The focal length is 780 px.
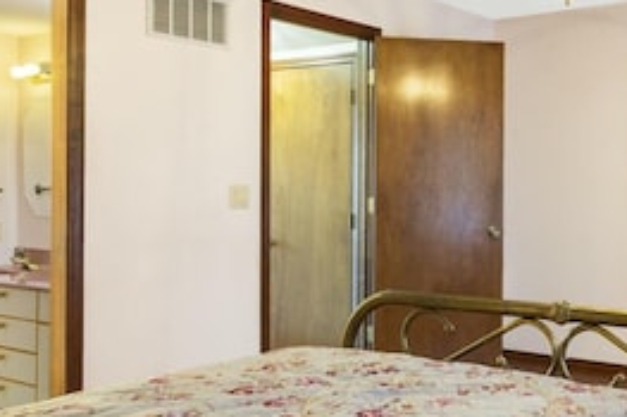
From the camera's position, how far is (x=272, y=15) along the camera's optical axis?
13.0ft

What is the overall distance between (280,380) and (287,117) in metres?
3.53

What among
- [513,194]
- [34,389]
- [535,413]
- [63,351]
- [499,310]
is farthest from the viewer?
[513,194]

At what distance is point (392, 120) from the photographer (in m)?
4.48

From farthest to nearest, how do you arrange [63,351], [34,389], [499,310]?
[34,389]
[63,351]
[499,310]

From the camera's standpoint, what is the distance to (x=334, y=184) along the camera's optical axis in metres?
4.94

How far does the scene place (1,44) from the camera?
17.9 feet

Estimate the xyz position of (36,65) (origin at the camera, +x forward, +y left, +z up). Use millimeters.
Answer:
(5288, 1657, 898)

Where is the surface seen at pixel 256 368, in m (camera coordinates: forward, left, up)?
(2.08, 0.13, -0.41)

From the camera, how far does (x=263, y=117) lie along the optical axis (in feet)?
12.9

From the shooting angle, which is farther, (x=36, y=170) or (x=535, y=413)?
(x=36, y=170)

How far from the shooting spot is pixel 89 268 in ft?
10.9

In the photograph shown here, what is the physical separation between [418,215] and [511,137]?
120 cm

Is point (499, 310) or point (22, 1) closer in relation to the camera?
point (499, 310)

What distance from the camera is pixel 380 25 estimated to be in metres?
4.52

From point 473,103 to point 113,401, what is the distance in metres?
3.25

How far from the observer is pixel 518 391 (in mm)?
1708

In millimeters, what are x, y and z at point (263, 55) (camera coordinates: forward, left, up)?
(3904, 222, 746)

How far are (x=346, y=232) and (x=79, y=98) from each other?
1.99 meters

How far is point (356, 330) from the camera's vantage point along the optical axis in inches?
98.0

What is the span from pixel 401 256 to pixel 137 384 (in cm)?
266

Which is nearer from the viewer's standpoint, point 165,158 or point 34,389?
point 165,158

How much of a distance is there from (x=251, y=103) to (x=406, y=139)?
1040mm
